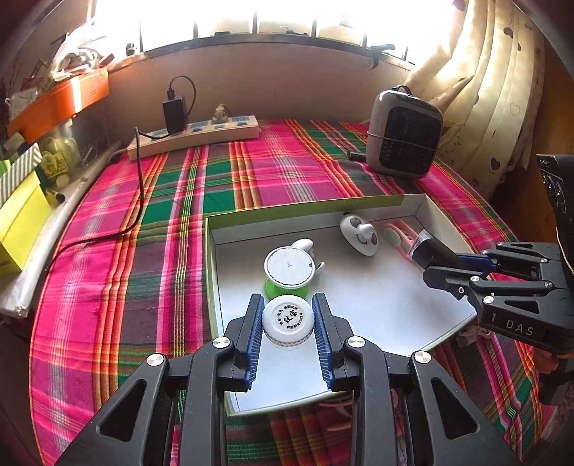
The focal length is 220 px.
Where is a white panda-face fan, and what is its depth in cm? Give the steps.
Location: (359, 237)
Edge pixels: (351, 246), (367, 222)
Size in pixels = √((367 − 351)² + (246 − 222)²) = 29 px
Physical size ≈ 2.5 cm
Depth = focal length × physical size / size in pixels = 220 × 2.5 / 29 = 19.0 cm
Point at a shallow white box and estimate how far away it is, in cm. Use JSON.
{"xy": [377, 308], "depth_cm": 16.3}
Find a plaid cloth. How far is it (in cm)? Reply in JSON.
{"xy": [118, 272], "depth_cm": 16.7}
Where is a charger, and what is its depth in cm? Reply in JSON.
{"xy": [175, 114], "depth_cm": 30.9}
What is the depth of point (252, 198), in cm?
24.5
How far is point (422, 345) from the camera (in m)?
0.14
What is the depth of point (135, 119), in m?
0.39
